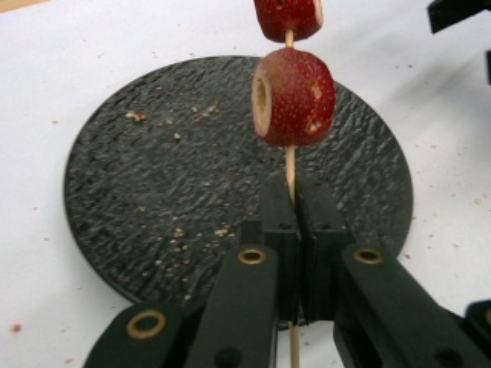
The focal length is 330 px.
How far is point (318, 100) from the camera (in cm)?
8.5
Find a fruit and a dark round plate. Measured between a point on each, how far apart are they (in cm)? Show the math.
Fruit: at (293, 88), depth ~ 8.4 cm
Dark round plate: at (166, 172), depth ~ 21.0 cm
Offset in the image plane ~ 6.8 cm
Depth offset = 21.0 - 8.4 = 12.6 cm
Straight-line distance = sqrt(offset in the image plane**2 + depth offset**2) = sqrt(6.8**2 + 12.6**2) = 14.3 cm
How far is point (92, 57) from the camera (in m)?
0.290
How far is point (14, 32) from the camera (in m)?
0.303
